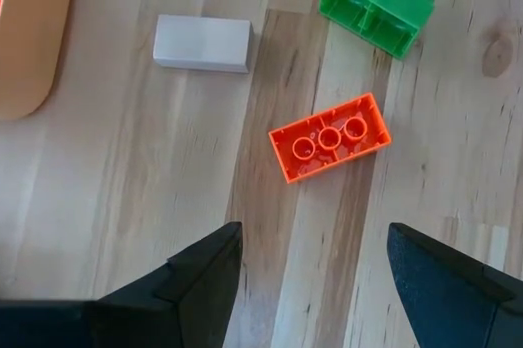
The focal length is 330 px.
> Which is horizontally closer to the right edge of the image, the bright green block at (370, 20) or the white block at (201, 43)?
the bright green block
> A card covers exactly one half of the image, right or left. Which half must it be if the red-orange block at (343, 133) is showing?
left
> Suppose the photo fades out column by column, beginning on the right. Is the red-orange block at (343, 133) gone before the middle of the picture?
yes
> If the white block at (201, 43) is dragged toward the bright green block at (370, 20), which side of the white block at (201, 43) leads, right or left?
right
